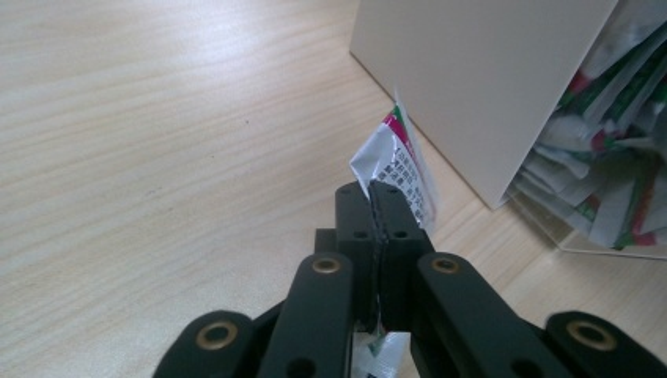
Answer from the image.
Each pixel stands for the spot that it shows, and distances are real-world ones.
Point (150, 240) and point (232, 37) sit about 12.6 cm from each other.
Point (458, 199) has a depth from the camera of 16.5 cm.
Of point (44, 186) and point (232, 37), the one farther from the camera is point (232, 37).
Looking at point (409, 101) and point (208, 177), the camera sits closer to point (208, 177).
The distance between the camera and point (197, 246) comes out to 13.1 cm.
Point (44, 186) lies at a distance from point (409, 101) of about 16.7 cm.
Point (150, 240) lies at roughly 12.9 cm from the camera.
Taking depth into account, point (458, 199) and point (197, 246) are 11.9 cm apart.
